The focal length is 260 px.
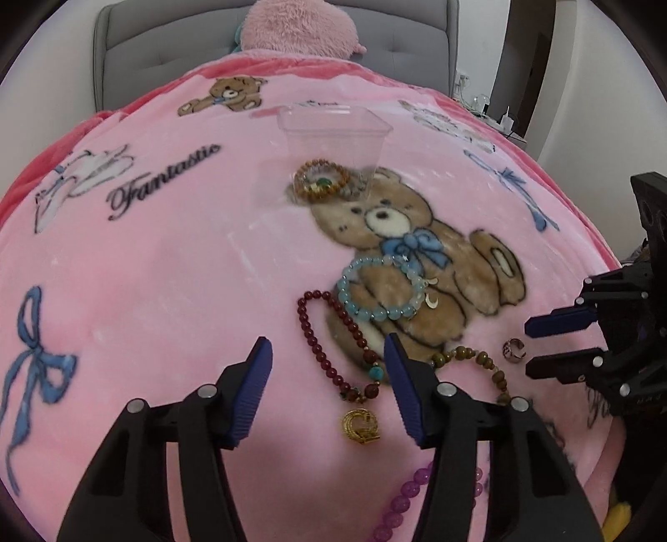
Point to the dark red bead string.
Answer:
[329, 355]

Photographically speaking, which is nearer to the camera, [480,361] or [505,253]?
[480,361]

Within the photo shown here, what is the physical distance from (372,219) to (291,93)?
450 mm

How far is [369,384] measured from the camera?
13.2 centimetres

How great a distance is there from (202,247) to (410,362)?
0.550 ft

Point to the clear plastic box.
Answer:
(334, 138)

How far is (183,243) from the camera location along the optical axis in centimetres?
18.2

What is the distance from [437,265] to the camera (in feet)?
0.620

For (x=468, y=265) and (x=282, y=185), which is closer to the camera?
(x=468, y=265)

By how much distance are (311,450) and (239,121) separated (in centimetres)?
43.5

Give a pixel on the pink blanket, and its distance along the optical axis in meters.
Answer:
[167, 259], 0.170 meters

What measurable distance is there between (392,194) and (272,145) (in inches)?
6.61

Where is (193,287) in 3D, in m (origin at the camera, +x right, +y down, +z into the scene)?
(-0.094, 0.004, 0.159)

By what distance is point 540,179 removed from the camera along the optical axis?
0.408 m

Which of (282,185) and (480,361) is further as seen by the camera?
(282,185)

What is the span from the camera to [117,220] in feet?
0.604

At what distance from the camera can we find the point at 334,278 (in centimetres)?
17.4

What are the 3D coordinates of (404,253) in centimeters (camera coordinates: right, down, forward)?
(5.8, -2.1, 19.5)

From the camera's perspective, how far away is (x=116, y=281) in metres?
0.150

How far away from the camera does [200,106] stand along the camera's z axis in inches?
15.74
